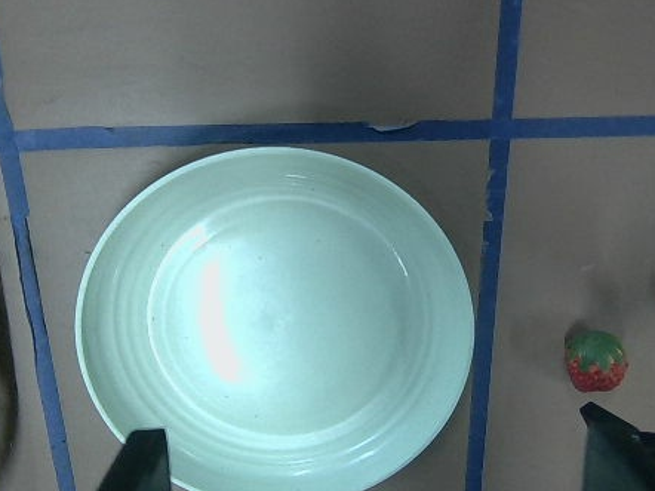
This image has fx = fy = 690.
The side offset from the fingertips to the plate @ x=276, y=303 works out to 0.042 metres to the left.
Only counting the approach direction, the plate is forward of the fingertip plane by 0.198 metres.
